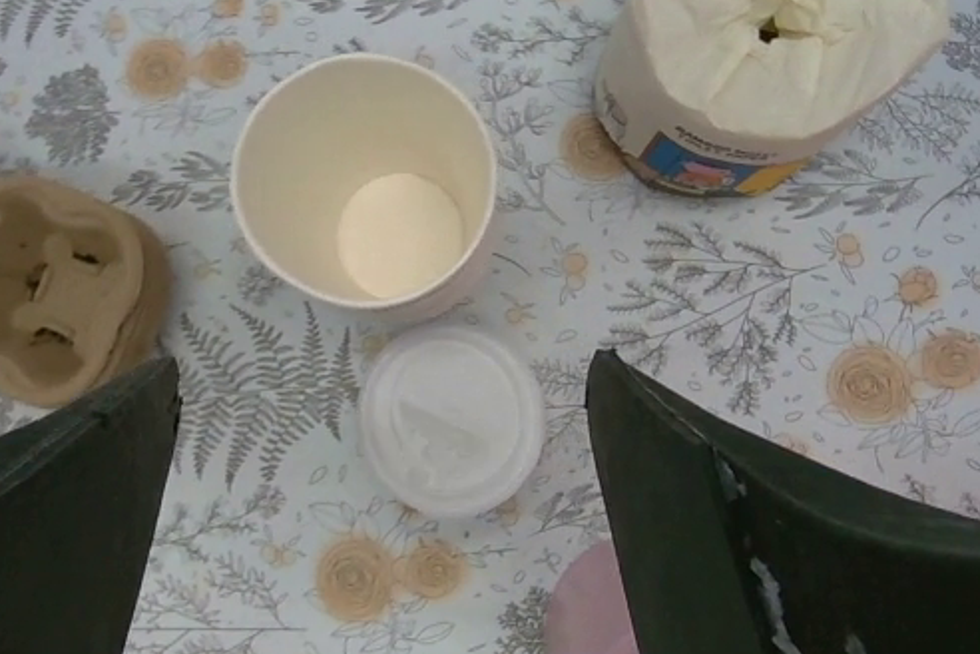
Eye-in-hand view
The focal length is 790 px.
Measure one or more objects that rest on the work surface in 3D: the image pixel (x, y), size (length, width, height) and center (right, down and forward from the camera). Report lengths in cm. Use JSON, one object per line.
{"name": "white plastic cup", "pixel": [337, 124], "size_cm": [8.9, 8.4, 17.1], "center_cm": [-4.0, -4.3, 34.2]}

